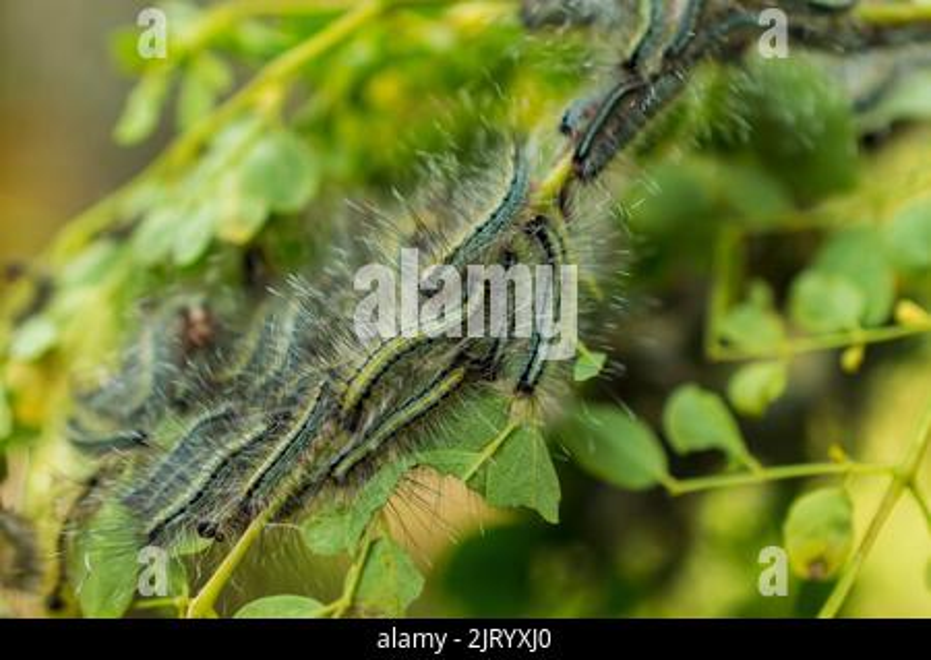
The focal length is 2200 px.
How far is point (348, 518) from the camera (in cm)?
35.9
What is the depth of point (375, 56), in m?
0.50
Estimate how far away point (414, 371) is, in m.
0.35
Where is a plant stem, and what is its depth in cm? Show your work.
Location: (768, 476)
Edges: (665, 485), (890, 466)
Apparent size = √((890 - 665)² + (485 - 466)²) = 226 px
True size ≈ 4.3 cm
Depth = focal length · true size / apparent size = 2200 · 4.3 / 226 = 41.9 cm
